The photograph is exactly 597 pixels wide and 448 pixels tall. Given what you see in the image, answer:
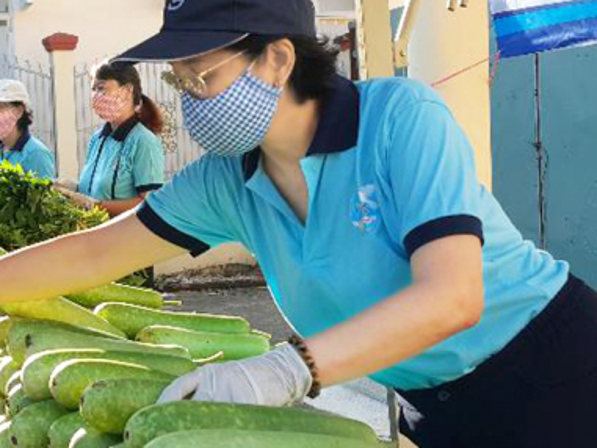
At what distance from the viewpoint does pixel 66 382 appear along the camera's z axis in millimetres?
2288

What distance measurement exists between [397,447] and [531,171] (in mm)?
7511

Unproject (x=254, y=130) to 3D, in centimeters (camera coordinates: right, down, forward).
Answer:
(-8, -17, 212)

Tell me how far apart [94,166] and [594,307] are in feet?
15.4

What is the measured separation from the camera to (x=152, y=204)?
8.35 feet

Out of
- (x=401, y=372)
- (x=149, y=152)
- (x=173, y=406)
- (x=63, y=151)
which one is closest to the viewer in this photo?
(x=173, y=406)

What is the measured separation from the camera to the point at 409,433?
245cm

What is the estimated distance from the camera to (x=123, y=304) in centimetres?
339

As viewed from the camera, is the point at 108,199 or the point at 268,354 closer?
the point at 268,354

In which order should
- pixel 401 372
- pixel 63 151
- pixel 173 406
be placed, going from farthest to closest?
pixel 63 151 > pixel 401 372 > pixel 173 406

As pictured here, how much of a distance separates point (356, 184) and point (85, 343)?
949 millimetres

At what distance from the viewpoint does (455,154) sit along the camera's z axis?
202 cm

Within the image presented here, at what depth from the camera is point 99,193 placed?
21.2 feet

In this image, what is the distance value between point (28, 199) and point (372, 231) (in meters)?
2.78

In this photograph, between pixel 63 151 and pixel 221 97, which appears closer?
pixel 221 97

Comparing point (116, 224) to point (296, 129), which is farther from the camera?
point (116, 224)

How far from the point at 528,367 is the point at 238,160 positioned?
2.27 ft

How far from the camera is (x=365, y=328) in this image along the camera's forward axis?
74.1 inches

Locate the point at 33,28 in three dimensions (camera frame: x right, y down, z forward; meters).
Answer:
(-3.32, -2.45, 14.40)

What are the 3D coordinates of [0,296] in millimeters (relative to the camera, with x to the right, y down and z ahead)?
(-681, 168, 2642)

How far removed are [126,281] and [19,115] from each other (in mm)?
2172

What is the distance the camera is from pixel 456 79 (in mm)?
4181

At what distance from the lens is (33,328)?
2837 mm
